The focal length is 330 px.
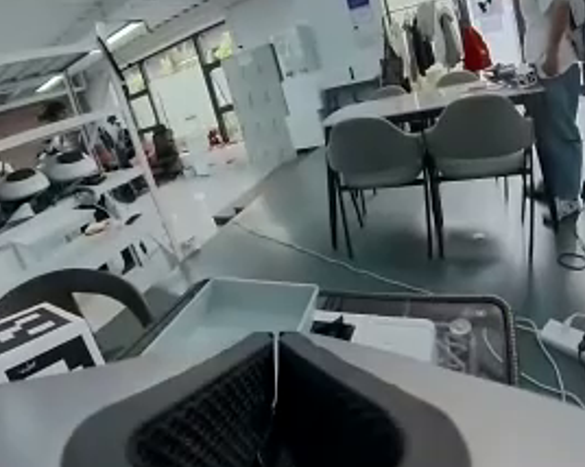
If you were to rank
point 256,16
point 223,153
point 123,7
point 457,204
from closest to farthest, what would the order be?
point 457,204 < point 123,7 < point 256,16 < point 223,153

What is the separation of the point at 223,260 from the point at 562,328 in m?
1.91

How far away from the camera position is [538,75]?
1.30m

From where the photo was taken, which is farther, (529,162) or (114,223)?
(114,223)

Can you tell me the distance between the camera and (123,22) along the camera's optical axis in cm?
358.8

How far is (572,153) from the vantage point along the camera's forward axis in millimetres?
1399

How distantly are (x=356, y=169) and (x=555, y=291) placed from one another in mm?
1039

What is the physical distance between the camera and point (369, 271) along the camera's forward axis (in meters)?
1.72

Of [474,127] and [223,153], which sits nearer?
[474,127]

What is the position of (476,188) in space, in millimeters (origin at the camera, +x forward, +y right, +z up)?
(2227, 1342, 289)

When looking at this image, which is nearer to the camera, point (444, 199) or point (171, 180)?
point (444, 199)

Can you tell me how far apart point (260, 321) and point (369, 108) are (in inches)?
70.61

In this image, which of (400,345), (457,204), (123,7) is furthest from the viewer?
(123,7)

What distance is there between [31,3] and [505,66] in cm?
425.5

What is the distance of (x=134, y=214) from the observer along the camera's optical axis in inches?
91.65

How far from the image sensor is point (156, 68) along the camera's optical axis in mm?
5275

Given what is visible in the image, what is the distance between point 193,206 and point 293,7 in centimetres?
316.5

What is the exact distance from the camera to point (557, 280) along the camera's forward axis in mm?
1254

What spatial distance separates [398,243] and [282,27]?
154.85 inches

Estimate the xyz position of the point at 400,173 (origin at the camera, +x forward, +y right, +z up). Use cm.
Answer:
(154.7, 52.7, 28.1)

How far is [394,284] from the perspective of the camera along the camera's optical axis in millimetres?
1581

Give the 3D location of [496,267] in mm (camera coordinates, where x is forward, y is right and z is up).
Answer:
(1467, 969, -186)

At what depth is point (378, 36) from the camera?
381.4 cm
